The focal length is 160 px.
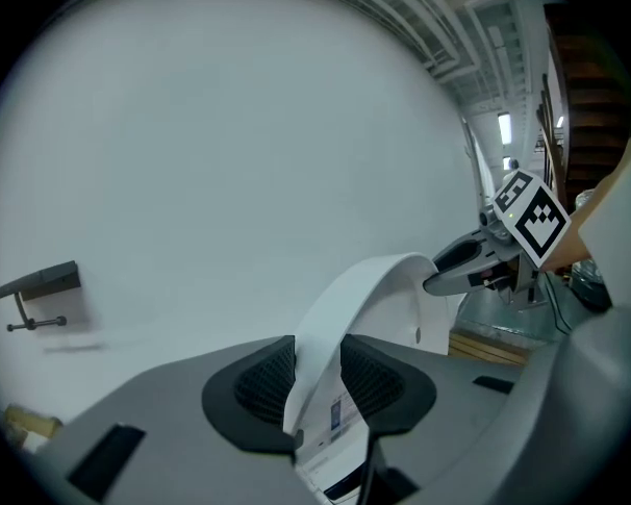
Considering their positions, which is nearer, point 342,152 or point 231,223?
point 231,223

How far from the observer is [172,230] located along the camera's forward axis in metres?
0.214

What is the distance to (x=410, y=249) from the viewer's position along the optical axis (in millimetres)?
516

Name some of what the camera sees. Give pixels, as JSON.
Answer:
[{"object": "lid", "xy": [372, 302]}]

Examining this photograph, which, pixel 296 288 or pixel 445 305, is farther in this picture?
pixel 296 288

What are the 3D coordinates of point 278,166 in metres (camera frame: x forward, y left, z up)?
(0.294, 0.075, 0.176)

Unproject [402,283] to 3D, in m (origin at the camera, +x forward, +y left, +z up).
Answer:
(0.167, -0.101, -0.036)

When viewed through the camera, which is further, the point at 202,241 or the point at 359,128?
the point at 359,128

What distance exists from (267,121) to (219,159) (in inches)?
5.32

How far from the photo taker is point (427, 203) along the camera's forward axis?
576 millimetres

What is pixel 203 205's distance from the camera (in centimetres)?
23.7

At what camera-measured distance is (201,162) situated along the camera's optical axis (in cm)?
22.7

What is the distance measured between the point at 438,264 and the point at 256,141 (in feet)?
1.294

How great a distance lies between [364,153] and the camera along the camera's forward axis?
399mm

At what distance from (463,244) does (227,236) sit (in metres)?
0.378

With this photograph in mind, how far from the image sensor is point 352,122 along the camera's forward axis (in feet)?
1.231

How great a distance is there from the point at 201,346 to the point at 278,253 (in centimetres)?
23.8

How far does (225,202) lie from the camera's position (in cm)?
25.4
